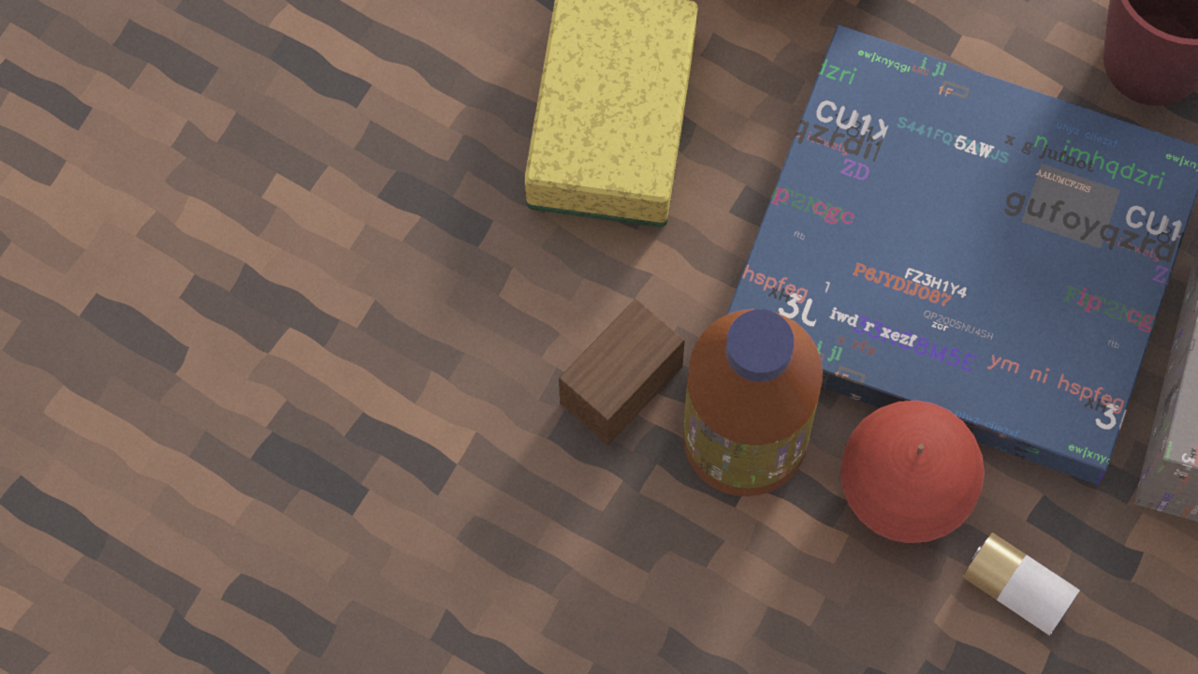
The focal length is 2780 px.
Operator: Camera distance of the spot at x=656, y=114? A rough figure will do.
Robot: ~1.4 m.
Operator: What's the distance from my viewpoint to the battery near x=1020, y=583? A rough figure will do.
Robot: ~1.3 m.
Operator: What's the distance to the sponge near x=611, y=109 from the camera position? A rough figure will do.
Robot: ~1.4 m.
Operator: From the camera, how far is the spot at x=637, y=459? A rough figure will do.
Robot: ~1.4 m.
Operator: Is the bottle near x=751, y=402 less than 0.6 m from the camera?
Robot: No.
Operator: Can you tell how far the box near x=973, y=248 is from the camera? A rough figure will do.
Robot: ~1.4 m.
